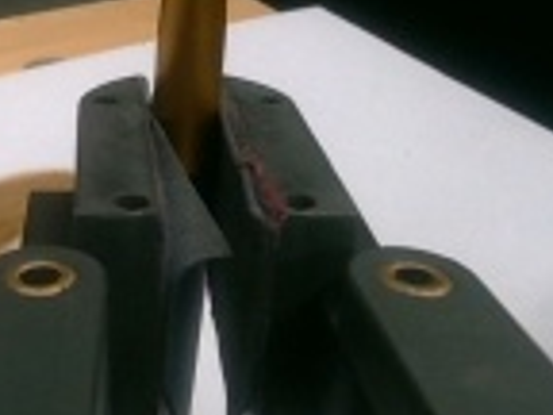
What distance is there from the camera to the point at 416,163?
517mm

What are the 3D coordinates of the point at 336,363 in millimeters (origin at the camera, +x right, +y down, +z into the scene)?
(5, 14, 81)

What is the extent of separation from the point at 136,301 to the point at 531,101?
1277mm

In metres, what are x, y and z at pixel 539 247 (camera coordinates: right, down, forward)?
(0.133, 0.019, 0.479)

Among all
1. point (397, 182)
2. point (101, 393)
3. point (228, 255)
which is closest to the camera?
point (101, 393)

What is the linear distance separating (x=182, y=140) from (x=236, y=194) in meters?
0.017

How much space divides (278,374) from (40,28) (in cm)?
53.3

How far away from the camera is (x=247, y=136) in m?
0.095

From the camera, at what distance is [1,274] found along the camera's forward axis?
0.070 metres

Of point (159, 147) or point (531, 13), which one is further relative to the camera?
point (531, 13)

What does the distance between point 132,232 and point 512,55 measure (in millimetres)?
1285

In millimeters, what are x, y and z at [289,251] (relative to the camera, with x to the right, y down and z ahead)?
(1, 4, 80)

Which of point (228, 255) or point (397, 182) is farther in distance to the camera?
point (397, 182)

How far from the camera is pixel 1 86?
45.7 cm

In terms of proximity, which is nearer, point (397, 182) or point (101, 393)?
point (101, 393)

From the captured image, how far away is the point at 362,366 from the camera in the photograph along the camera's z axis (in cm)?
7.2

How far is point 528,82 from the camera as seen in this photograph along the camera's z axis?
1.289m

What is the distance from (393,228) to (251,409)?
1.226ft

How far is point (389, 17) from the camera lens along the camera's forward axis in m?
1.426

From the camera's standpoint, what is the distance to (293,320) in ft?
0.270

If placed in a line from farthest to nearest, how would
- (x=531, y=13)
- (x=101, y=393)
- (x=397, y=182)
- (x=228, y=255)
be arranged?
(x=531, y=13) > (x=397, y=182) > (x=228, y=255) > (x=101, y=393)

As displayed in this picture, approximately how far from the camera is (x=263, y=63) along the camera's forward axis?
1.880 feet
